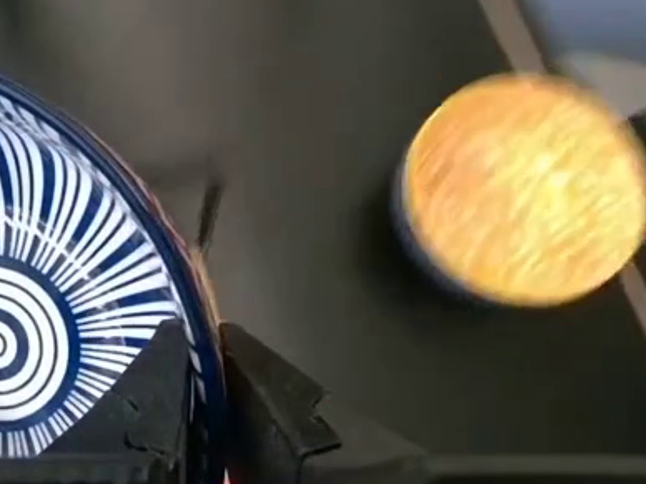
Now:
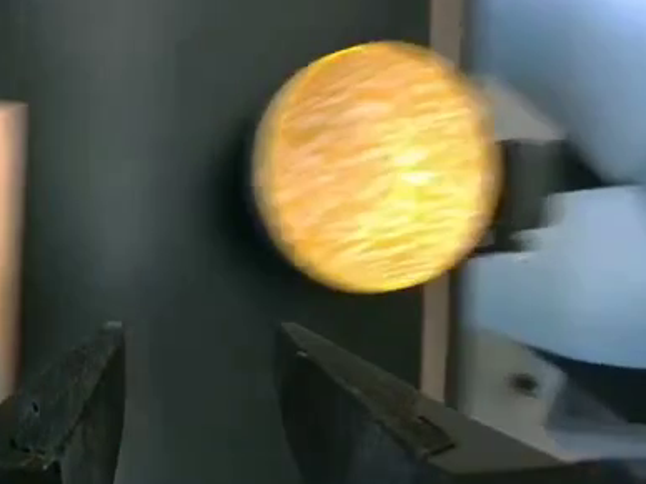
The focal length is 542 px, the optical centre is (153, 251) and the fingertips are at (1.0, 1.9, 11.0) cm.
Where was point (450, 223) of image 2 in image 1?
[613, 210]
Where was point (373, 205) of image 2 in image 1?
[523, 221]
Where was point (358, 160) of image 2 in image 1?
[492, 185]
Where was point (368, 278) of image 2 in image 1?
[559, 286]
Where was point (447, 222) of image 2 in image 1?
[608, 209]
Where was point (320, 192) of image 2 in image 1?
[469, 226]
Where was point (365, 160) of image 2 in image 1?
[498, 183]
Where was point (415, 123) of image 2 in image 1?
[532, 135]
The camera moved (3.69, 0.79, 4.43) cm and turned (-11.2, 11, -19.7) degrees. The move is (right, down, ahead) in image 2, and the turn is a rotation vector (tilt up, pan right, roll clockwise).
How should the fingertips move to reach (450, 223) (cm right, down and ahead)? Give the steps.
Match in image 1: (613, 210)
Lens distortion: small, but the shift is too small to rely on once the turn is undone
Estimated depth ~ 27.8 cm
Right of the camera ~ 15.4 cm
Down from the camera ~ -1.4 cm
Offset = (right, down, depth) - fingertips = (15.4, -1.4, 27.8) - (1.0, 1.9, 11.0) = (14.4, -3.3, 16.8) cm
Between the fingers? no
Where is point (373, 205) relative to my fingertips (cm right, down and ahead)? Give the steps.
Match in image 1: (523, 221)
Lens distortion: small, but the shift is too small to rely on once the turn is undone
Estimated depth ~ 30.9 cm
Right of the camera ~ 12.7 cm
Down from the camera ~ -2.7 cm
Offset = (right, down, depth) - fingertips = (12.7, -2.7, 30.9) - (1.0, 1.9, 11.0) = (11.7, -4.6, 19.9) cm
Between the fingers? no
